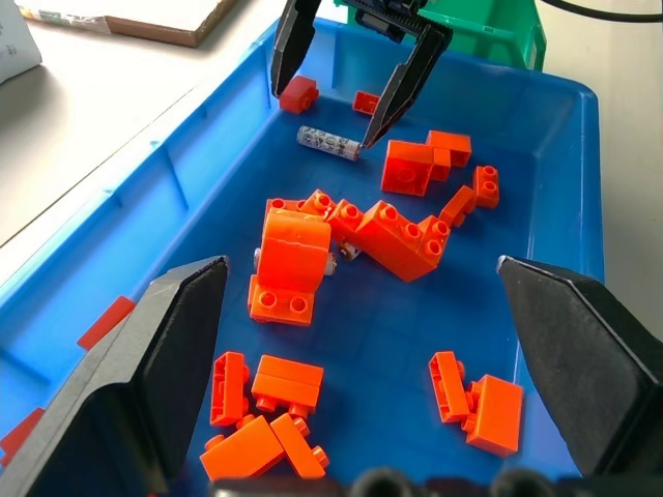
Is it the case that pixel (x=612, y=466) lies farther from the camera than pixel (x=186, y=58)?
No.
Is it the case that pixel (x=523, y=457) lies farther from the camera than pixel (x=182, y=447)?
Yes.
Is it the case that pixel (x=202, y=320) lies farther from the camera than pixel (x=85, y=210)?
No.
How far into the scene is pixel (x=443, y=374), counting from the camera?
0.184m.
